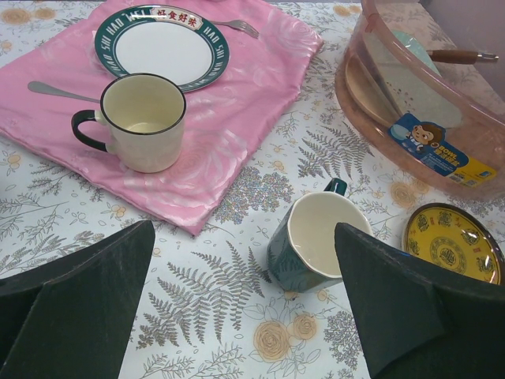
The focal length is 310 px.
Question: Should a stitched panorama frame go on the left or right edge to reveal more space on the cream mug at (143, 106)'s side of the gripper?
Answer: left

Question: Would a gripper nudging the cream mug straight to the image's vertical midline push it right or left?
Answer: right

